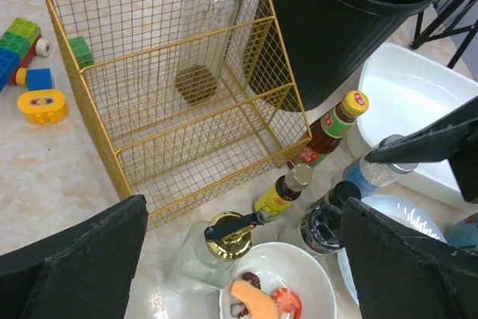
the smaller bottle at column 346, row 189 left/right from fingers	Right: 0.148 meters
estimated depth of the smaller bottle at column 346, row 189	0.473 meters
